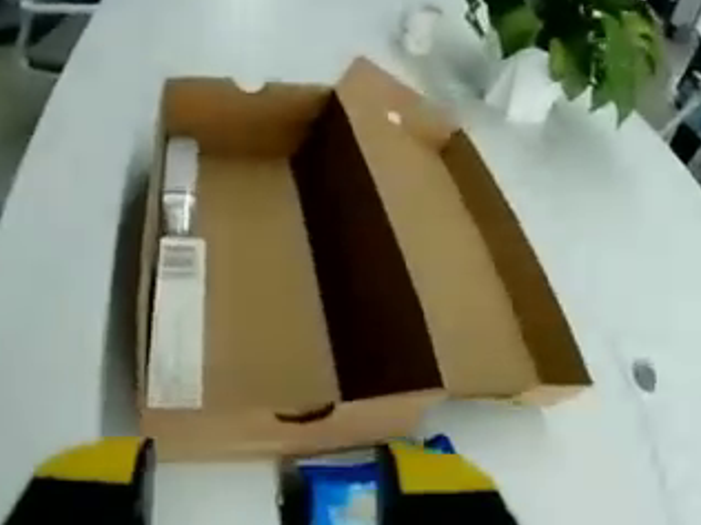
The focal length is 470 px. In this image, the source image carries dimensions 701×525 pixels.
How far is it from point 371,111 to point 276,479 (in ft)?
1.07

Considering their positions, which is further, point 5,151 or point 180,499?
point 5,151

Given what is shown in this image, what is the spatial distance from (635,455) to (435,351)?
277 millimetres

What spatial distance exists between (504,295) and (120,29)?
620 millimetres

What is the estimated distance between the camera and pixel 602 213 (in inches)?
23.09

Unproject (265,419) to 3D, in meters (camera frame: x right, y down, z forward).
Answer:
(-0.037, 0.074, 0.206)

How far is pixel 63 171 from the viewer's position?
1.202 feet

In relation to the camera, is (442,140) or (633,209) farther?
(633,209)

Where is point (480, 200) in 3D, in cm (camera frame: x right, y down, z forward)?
(12.9, -5.8, 44.5)

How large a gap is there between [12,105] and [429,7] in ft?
5.63

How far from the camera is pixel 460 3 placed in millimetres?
1111

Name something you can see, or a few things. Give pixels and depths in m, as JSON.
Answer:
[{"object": "box", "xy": [291, 278], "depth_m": 0.365}, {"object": "white label strip", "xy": [178, 286], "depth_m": 0.260}]

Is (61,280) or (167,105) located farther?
(167,105)

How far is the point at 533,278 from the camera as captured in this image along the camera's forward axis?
1.258ft

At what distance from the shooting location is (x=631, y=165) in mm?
741

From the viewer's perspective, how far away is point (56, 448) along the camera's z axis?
0.23m

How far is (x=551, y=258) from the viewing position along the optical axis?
0.49m

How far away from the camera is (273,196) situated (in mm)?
418
